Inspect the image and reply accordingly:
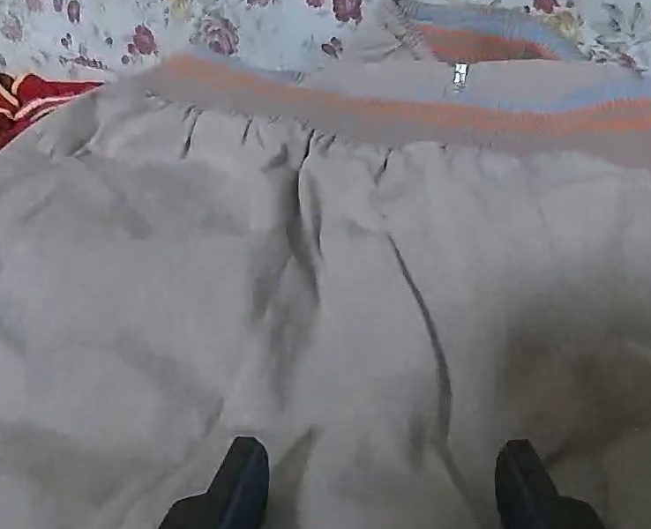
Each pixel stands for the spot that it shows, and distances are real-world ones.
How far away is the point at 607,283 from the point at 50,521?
6.88 inches

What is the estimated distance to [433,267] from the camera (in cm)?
16.8

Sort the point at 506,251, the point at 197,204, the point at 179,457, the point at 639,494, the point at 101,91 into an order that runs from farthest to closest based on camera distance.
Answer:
the point at 101,91 > the point at 197,204 > the point at 506,251 > the point at 179,457 > the point at 639,494

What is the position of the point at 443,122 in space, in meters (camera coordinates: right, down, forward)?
(0.055, -0.068, 0.248)

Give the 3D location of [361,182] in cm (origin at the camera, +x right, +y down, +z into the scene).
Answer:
(1.3, -3.1, 20.2)

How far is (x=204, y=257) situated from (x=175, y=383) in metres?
0.047

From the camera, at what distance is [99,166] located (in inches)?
9.20

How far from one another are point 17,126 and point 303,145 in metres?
0.346

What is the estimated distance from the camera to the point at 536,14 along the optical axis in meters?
0.263

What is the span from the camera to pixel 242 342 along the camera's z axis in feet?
0.521

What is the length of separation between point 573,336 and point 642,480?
46 mm

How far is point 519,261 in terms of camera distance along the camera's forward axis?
160 millimetres

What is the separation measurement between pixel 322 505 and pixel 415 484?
0.076 ft

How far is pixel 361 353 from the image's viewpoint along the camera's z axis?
0.151 m

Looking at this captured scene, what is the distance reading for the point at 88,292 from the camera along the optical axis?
0.171 meters

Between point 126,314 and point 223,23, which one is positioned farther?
point 223,23

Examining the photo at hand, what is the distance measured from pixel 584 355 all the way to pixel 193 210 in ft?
0.477

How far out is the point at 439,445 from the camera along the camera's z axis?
0.418ft

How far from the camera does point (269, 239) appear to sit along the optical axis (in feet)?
0.613

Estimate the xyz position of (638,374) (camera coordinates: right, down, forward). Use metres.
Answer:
(0.082, 0.028, 0.124)

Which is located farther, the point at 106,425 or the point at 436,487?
the point at 106,425

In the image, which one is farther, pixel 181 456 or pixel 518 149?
pixel 518 149

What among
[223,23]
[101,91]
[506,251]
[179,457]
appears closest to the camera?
[179,457]
